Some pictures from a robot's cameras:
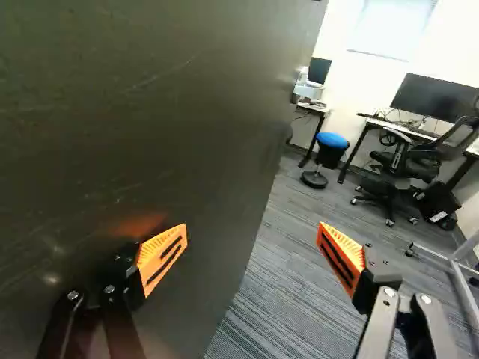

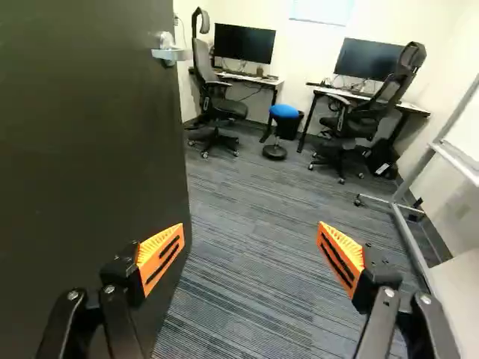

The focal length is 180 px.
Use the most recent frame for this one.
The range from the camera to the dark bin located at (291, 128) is 264 centimeters.
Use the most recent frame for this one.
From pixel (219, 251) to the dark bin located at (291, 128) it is 216 centimeters.
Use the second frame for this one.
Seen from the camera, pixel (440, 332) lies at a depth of 8 centimeters.
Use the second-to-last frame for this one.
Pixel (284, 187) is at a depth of 196 centimeters.
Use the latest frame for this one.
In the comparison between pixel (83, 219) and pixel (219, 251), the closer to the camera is pixel (83, 219).
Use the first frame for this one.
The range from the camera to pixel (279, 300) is 96 centimeters.
